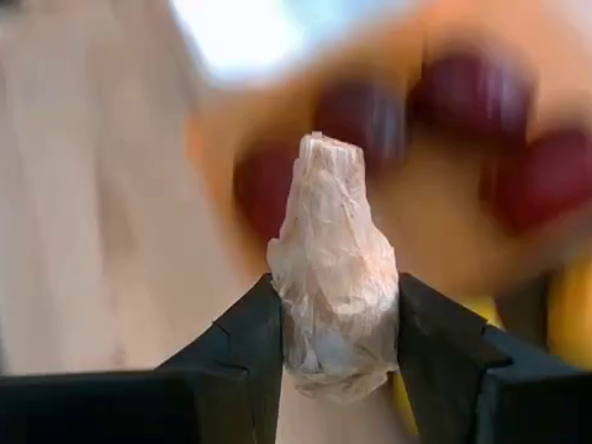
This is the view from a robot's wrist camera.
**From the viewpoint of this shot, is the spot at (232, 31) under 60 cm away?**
Yep

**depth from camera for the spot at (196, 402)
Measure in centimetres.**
4.1 cm

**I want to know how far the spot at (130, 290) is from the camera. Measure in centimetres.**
31.7 cm

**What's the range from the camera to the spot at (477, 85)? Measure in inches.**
9.7 in

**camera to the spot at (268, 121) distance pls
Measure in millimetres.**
289 mm

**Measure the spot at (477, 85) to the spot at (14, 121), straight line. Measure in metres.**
0.422 m

